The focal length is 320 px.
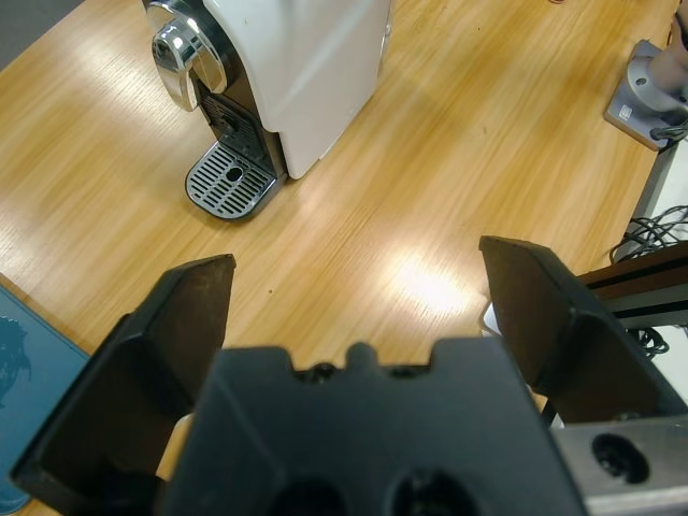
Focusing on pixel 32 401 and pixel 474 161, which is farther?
pixel 474 161

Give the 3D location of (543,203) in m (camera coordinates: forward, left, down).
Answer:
(0.411, -0.247, -0.097)

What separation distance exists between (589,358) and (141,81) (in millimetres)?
539

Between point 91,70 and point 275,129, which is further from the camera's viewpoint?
point 91,70

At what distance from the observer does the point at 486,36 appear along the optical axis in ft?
1.526

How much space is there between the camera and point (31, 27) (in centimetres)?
138.3

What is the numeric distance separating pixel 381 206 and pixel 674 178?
0.425 m

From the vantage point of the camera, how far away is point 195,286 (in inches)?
3.64

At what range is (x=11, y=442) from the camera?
302 millimetres

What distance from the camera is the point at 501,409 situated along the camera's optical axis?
47mm

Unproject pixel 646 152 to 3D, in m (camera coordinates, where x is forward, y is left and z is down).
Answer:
(0.442, -0.418, -0.179)

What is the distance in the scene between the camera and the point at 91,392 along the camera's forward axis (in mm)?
61

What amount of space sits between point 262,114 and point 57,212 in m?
0.290

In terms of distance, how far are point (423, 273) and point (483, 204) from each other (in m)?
0.123

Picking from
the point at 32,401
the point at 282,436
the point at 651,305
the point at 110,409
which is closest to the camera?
the point at 282,436

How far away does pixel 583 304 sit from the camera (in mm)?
73

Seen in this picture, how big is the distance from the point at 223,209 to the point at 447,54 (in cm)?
38.3

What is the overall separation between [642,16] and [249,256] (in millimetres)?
751

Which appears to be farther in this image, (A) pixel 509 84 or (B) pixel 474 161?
(A) pixel 509 84

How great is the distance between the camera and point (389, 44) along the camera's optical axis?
17.62 inches

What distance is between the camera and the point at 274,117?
0.878 feet

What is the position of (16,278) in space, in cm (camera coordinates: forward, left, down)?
(34.0, 36.8, 0.0)

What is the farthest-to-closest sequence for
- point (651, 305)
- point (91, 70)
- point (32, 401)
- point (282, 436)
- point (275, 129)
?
1. point (91, 70)
2. point (32, 401)
3. point (275, 129)
4. point (651, 305)
5. point (282, 436)
